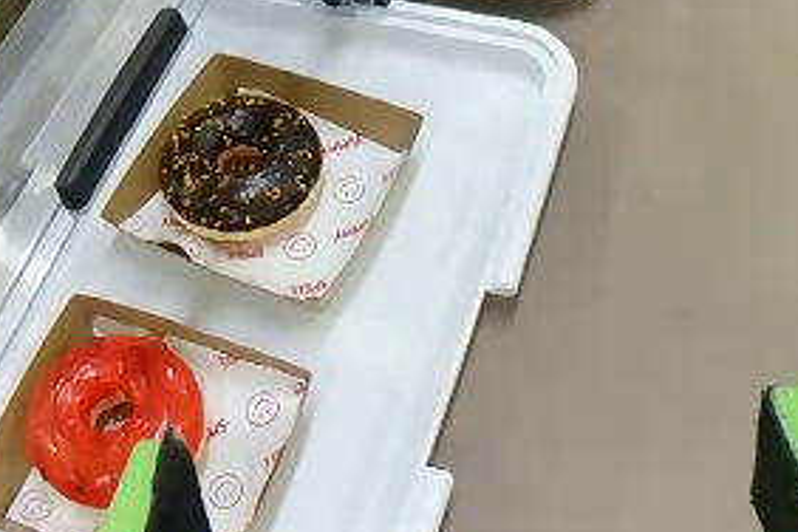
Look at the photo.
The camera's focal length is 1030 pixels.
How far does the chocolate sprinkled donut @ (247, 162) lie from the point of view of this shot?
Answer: about 0.569 meters
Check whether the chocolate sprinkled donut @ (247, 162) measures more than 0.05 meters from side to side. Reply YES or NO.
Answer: YES
